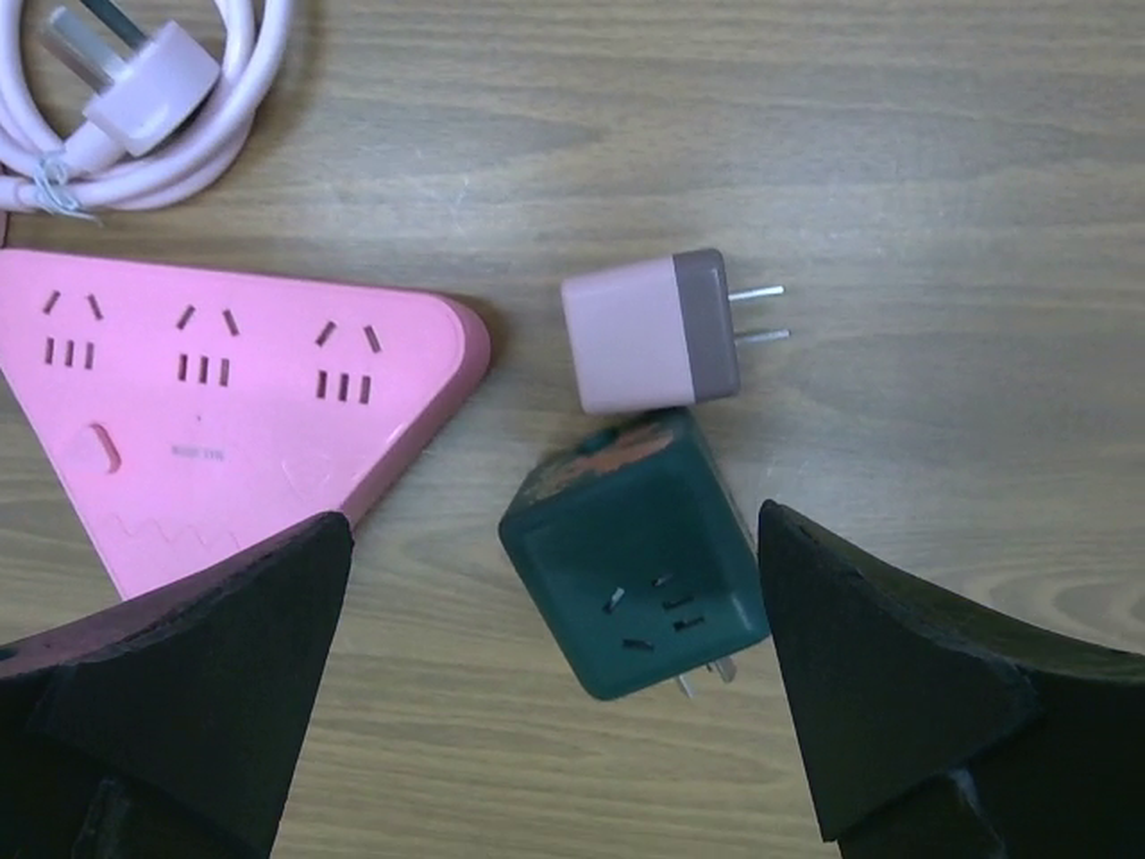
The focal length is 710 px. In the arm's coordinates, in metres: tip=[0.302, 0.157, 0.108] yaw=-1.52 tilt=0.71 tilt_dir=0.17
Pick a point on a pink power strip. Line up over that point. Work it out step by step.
Pink power strip: at (208, 410)
Going straight down, the gripper lands at: (566, 494)
Error right in the image ≈ -0.104 m
Error up in the image ≈ 0.019 m
Image right, in the arm's axes = (cos(yaw), sin(yaw)) = (cos(-1.52), sin(-1.52)) = (0.051, -0.999)
Image up, in the arm's axes = (-sin(yaw), cos(yaw)) = (0.999, 0.051)
Move = error right · image right + error up · image up = -0.104 · (0.051, -0.999) + 0.019 · (0.999, 0.051) = (0.014, 0.105) m
New position = tip + move = (0.302, 0.157) + (0.014, 0.105) = (0.316, 0.262) m
Length of the move = √(0.014² + 0.105²) = 0.106 m
Lined up before the move (within 0.02 m)? 0.106 ≥ 0.02, so no
